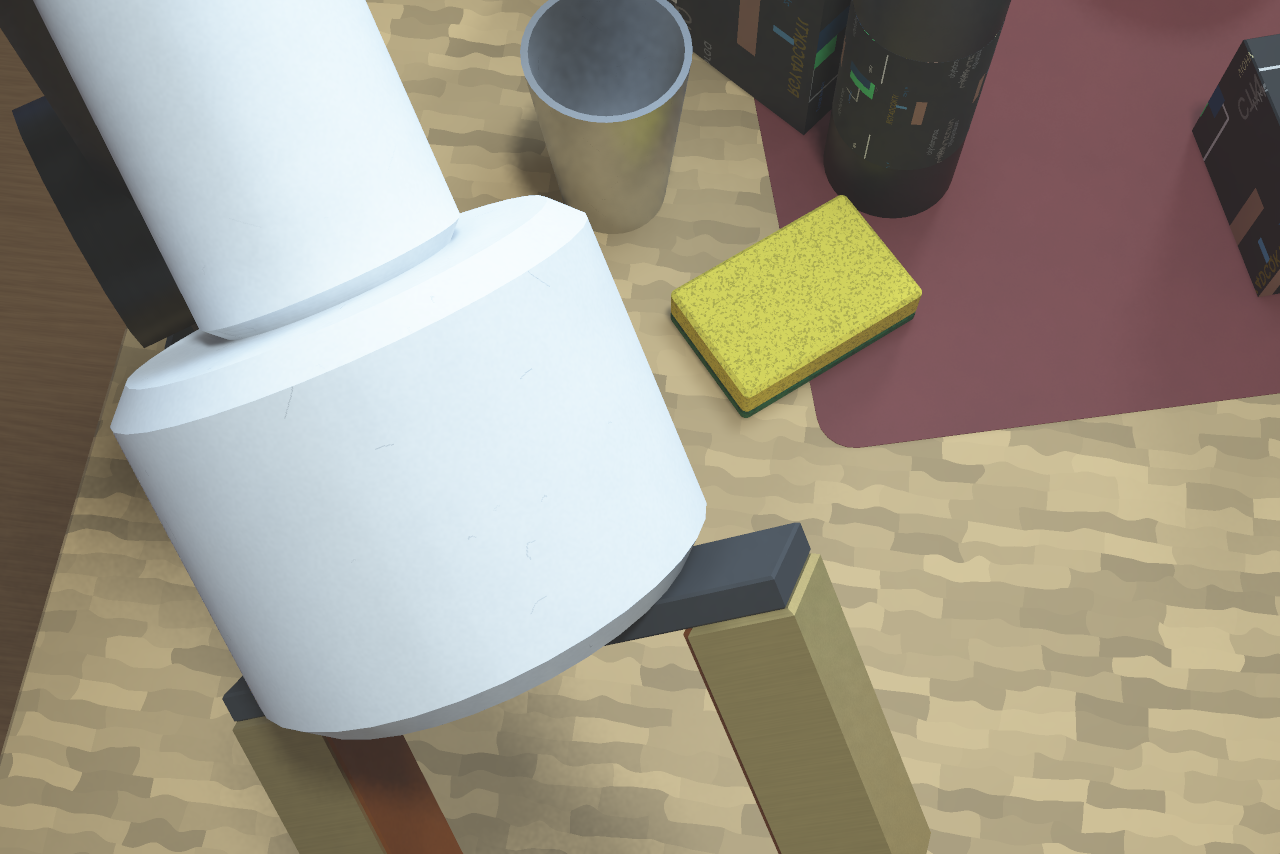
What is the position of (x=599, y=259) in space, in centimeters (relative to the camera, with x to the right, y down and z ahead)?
(-0.6, -2.7, 24.1)

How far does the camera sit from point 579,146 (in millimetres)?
609

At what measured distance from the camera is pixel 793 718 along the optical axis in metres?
0.241

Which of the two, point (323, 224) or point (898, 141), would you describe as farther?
point (898, 141)

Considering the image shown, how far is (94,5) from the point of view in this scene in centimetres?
21.3

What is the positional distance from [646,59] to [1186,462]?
0.284m

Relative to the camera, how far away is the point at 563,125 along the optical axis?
0.598 meters

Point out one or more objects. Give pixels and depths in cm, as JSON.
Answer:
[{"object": "sponge", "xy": [794, 305], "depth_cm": 64.1}]

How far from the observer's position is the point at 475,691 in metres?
0.222

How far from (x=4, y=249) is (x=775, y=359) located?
1327 mm

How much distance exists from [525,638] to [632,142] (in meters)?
0.410

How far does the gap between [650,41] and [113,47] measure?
436 mm

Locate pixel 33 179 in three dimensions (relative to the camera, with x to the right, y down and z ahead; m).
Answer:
(-0.694, -0.283, 1.734)

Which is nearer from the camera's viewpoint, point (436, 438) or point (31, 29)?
point (436, 438)

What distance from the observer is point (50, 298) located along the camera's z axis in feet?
5.490

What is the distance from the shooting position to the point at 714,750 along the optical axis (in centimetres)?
59.3

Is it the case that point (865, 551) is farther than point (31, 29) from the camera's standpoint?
Yes

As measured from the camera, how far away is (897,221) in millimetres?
684
